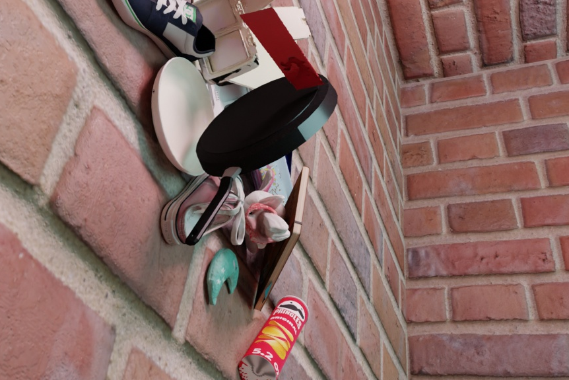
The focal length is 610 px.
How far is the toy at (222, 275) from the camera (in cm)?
100.0
